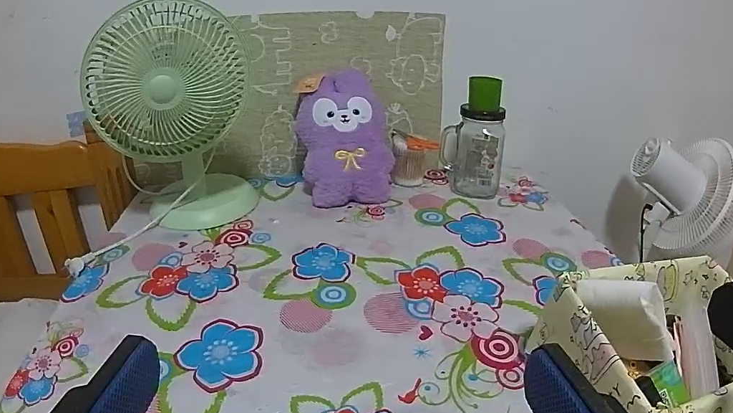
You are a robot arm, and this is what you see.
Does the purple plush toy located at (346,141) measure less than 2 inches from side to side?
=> No
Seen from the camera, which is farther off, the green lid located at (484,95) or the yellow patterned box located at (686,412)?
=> The green lid
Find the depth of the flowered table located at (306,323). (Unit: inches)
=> 17.0 inches
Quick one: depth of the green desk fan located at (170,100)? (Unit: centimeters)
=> 48.9 centimeters
